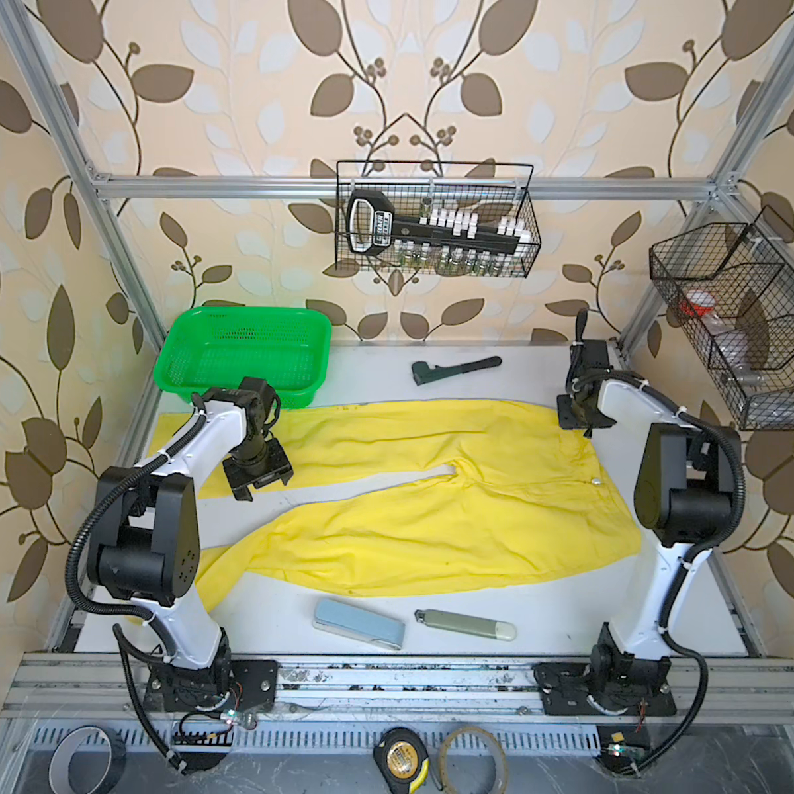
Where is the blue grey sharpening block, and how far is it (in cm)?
(333, 614), 78.4 cm
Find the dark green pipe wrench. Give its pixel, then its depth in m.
(422, 372), 1.160 m
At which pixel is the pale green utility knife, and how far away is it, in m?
(504, 630), 0.799 m
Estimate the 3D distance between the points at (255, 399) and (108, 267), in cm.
59.1
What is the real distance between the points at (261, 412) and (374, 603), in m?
0.40
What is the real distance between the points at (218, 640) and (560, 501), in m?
0.66
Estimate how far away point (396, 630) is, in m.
0.78
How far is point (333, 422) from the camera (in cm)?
108.9
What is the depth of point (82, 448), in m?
0.95
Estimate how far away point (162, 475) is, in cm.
50.6
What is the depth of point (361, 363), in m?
1.24
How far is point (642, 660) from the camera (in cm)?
64.5
